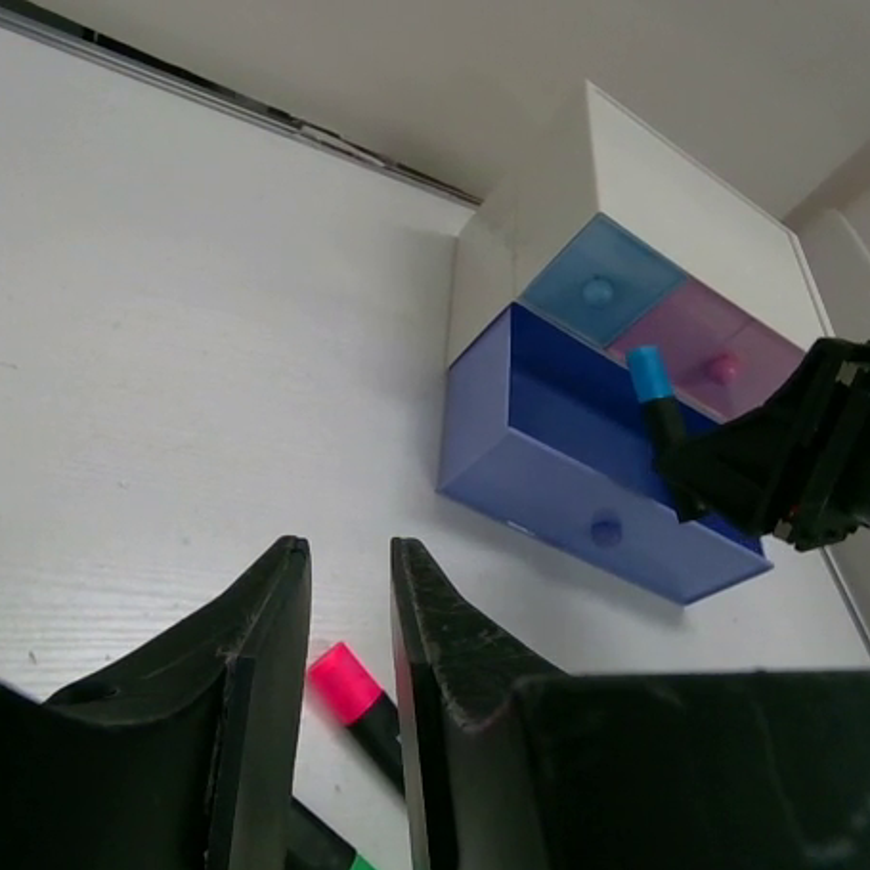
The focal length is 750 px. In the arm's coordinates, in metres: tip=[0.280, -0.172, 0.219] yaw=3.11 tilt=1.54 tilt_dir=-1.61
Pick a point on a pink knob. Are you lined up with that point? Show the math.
Pink knob: at (723, 368)
Where the gripper would land if lowered straight down: (100, 786)
Offset right in the image ≈ 0.323 m
Offset up in the image ≈ 0.283 m
Image right, in the arm's axes = (cos(yaw), sin(yaw)) = (cos(3.11), sin(3.11)) = (-1.000, 0.032)
Image up, in the arm's axes = (-sin(yaw), cos(yaw)) = (-0.032, -1.000)
Move = offset right × image right + offset up × image up = 0.323 × (-1.000, 0.032) + 0.283 × (-0.032, -1.000) = (-0.332, -0.273) m
New position = tip + move = (0.280, -0.172) + (-0.332, -0.273) = (-0.052, -0.445) m
Distance to move = √((-0.332)² + (-0.273)²) = 0.430 m
Lined up (within 0.02 m)? 0.430 ≥ 0.02, so no
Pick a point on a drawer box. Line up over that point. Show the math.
Drawer box: at (545, 454)
Where the gripper would land if lowered straight down: (100, 786)
Offset right in the image ≈ 0.193 m
Offset up in the image ≈ 0.191 m
Image right, in the arm's axes = (cos(yaw), sin(yaw)) = (cos(3.11), sin(3.11)) = (-1.000, 0.032)
Image up, in the arm's axes = (-sin(yaw), cos(yaw)) = (-0.032, -1.000)
Move = offset right × image right + offset up × image up = 0.193 × (-1.000, 0.032) + 0.191 × (-0.032, -1.000) = (-0.199, -0.185) m
New position = tip + move = (0.280, -0.172) + (-0.199, -0.185) = (0.081, -0.357) m
Distance to move = √((-0.199)² + (-0.185)²) = 0.272 m
Lined up already (within 0.02 m)? 0.272 ≥ 0.02, so no
